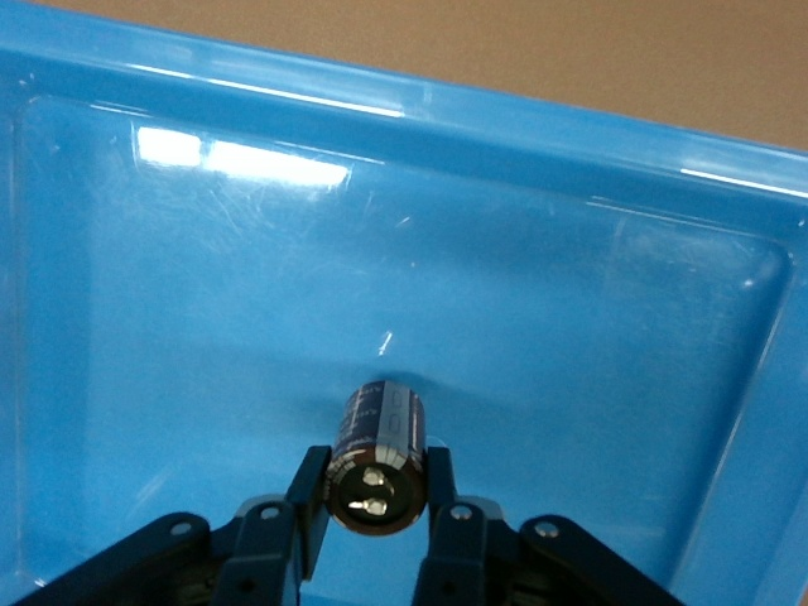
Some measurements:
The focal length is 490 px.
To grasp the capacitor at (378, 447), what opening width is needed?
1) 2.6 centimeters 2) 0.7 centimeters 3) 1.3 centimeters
1
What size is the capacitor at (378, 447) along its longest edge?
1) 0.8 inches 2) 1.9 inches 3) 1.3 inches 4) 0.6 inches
2
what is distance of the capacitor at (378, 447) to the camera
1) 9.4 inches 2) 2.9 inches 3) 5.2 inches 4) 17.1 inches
3
